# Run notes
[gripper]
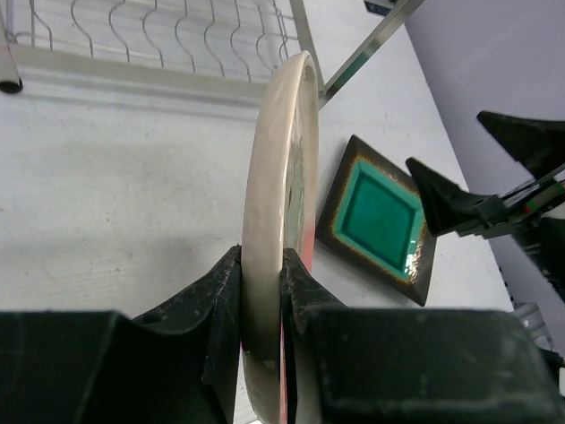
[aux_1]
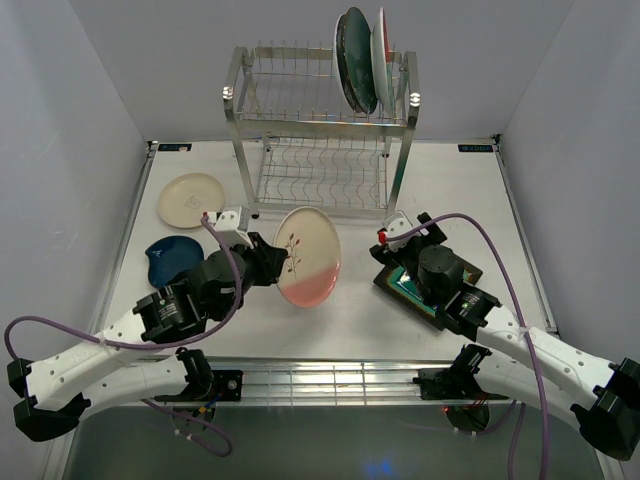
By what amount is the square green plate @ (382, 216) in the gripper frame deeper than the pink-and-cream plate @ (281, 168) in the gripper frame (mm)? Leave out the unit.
443
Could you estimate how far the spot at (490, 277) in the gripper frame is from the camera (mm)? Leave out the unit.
655
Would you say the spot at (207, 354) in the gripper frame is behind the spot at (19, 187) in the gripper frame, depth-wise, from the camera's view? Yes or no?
no
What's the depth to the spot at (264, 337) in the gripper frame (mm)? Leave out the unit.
115
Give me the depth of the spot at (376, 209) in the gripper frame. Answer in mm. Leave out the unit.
560
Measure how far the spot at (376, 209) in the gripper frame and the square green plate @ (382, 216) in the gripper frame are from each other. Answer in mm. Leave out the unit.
15
